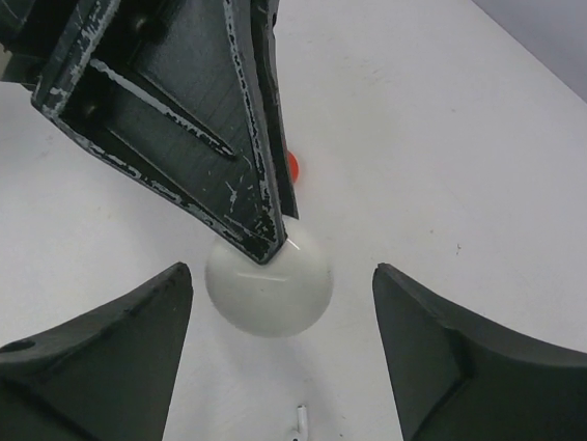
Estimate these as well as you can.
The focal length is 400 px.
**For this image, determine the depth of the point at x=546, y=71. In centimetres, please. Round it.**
52 centimetres

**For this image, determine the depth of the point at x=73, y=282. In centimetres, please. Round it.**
31 centimetres

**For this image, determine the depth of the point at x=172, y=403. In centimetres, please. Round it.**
28 centimetres

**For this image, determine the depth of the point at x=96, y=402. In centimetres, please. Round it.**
7 centimetres

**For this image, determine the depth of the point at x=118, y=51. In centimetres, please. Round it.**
12 centimetres

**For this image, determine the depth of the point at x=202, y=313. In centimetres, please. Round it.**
31 centimetres

